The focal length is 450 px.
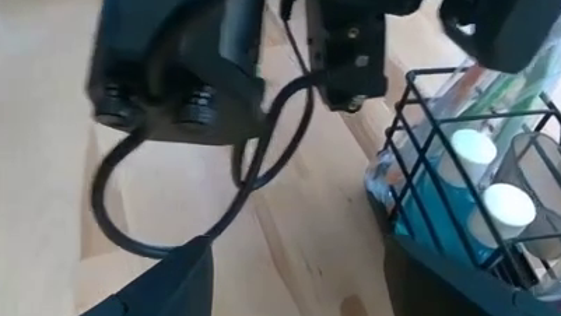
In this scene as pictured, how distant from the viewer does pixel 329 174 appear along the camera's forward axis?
335mm

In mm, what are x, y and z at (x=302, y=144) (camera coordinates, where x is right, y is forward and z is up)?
(17, 351, 10)

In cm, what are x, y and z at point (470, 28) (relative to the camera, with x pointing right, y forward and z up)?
(6.2, 15.2, 4.2)

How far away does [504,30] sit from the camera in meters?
0.14

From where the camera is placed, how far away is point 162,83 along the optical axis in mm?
142

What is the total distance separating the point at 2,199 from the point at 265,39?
26.2 centimetres

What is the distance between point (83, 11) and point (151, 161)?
0.691 ft

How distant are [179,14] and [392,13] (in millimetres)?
100

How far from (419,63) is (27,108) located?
343 mm

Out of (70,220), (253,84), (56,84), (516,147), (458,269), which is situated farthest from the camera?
(56,84)

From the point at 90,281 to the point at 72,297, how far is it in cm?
1.3

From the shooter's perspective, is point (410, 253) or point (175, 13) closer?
point (410, 253)

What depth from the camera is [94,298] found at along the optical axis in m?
0.26

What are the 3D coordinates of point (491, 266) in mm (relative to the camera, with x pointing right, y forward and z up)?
(95, 205, -49)

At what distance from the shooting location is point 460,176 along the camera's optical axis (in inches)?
8.43

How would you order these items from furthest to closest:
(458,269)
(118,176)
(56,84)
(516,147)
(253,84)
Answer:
(56,84)
(118,176)
(516,147)
(253,84)
(458,269)

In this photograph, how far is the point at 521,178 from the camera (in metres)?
0.25

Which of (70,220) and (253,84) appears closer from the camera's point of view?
(253,84)

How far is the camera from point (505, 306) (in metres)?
0.07

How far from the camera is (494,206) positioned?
0.658 ft

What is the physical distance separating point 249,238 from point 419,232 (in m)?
0.10

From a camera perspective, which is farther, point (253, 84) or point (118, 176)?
point (118, 176)

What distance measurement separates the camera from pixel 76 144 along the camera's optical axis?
0.33 meters
